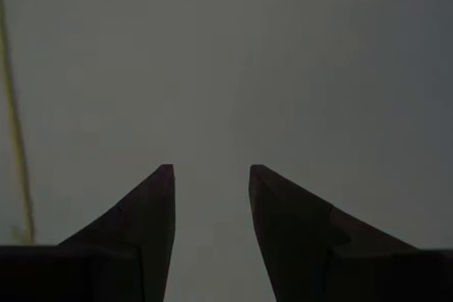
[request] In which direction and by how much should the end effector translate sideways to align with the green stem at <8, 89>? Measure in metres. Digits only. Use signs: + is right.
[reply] -0.136
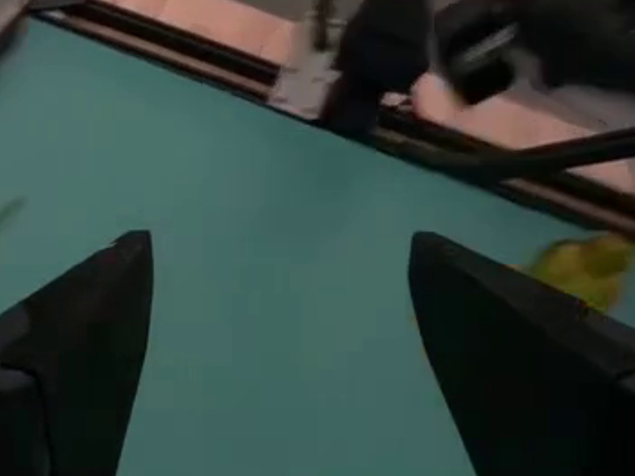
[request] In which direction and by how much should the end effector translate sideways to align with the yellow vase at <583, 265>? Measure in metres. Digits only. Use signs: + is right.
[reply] 0.262
